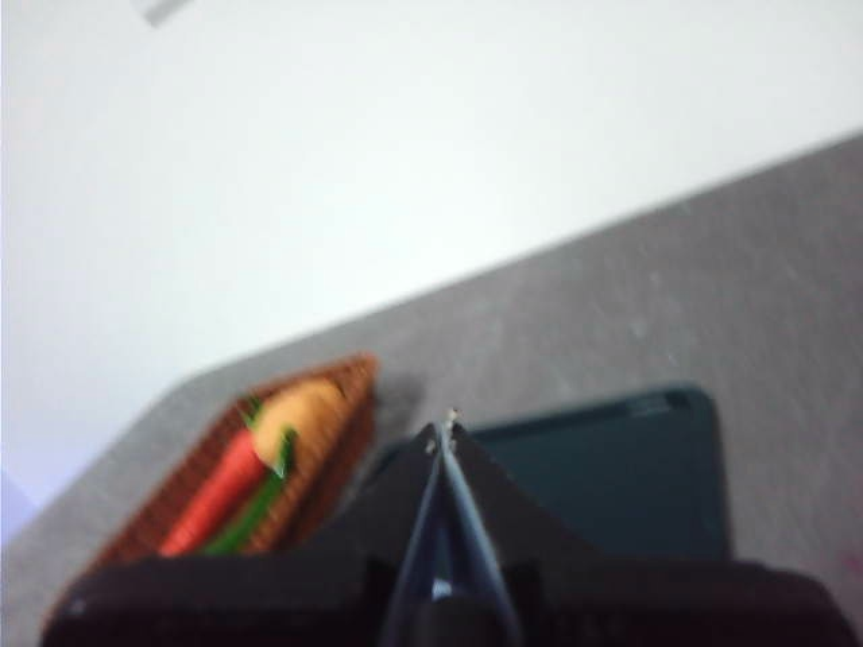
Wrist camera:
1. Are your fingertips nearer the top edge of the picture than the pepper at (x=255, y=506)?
Yes.
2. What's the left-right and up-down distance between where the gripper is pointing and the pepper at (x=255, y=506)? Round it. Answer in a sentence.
Aligning the claw with the pepper at (x=255, y=506) in the end effector's frame takes 15 cm left and 25 cm down.
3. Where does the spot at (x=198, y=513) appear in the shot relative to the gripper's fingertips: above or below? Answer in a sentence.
The spot at (x=198, y=513) appears below the gripper's fingertips in the shot.
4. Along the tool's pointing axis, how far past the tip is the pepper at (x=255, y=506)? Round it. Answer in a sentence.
Along where the gripper points, the separation between its tips and the pepper at (x=255, y=506) is 30 cm.
